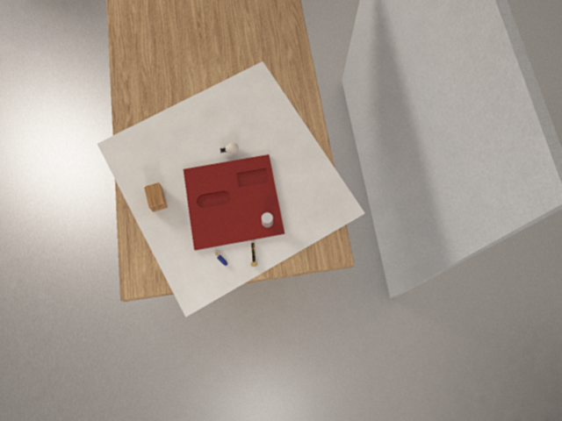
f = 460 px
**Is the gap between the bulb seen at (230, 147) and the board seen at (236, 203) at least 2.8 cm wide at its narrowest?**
no

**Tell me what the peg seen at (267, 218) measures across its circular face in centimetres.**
2.4 cm

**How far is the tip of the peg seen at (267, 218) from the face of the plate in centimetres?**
3.2 cm

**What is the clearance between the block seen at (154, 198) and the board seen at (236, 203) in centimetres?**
4.6 cm

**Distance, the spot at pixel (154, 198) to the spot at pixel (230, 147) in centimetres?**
20.4 cm

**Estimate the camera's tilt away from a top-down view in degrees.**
18 deg

